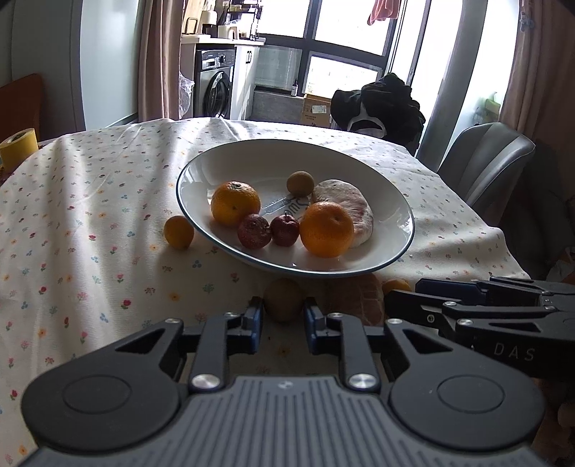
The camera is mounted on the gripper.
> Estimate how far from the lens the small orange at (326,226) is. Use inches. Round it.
That's 8 in.
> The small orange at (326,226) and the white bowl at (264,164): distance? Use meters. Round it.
roughly 0.13 m
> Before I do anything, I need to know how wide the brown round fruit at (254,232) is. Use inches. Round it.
The brown round fruit at (254,232): about 1 in.
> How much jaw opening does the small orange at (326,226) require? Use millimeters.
Roughly 40 mm.
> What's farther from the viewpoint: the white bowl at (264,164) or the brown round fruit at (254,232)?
The farther one is the white bowl.
